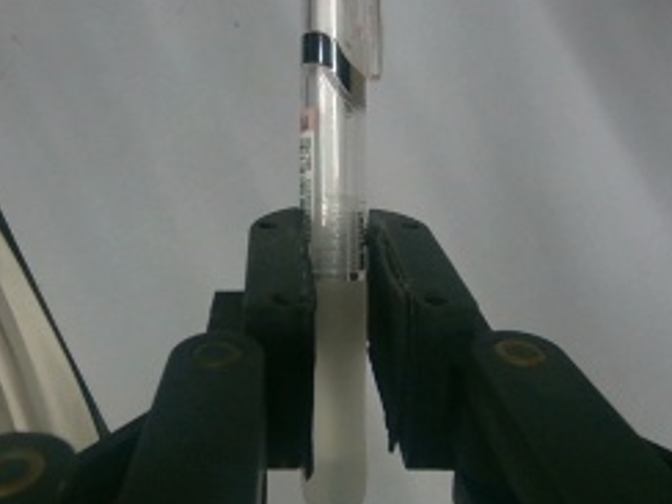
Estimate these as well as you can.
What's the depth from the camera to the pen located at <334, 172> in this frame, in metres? Approx. 0.088 metres
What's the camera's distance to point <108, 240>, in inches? Approx. 8.2 inches
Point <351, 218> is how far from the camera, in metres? Approx. 0.091 metres
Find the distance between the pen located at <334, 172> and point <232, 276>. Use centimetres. Approx. 12.3 centimetres
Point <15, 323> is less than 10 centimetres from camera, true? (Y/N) N
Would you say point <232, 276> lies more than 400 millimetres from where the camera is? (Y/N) N
